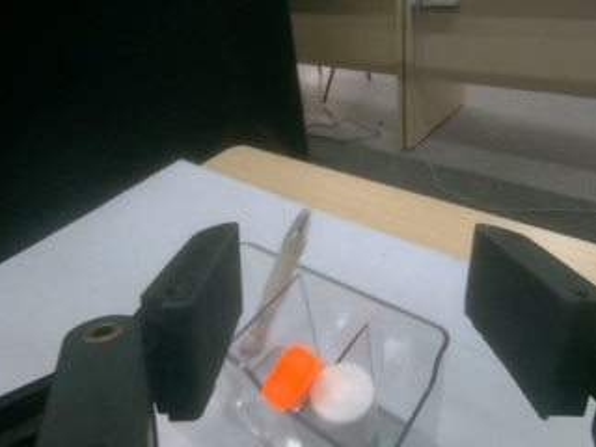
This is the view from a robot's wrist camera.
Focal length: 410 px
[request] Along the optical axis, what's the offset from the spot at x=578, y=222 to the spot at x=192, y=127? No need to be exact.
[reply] -19 centimeters
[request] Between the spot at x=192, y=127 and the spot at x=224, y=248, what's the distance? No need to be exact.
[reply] 111 centimeters
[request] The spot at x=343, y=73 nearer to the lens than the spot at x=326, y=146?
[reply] no
